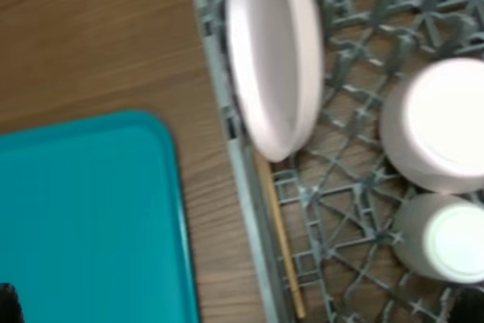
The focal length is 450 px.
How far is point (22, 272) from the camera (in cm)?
48.6
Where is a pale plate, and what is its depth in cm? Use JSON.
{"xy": [270, 37], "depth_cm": 37.7}
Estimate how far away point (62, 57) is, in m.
0.530
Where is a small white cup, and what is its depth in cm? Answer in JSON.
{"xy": [451, 242], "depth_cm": 32.3}
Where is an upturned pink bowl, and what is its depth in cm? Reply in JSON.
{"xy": [455, 124], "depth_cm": 35.8}
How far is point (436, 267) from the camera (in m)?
0.325
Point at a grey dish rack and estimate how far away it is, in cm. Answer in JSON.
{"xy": [207, 2], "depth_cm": 40.6}
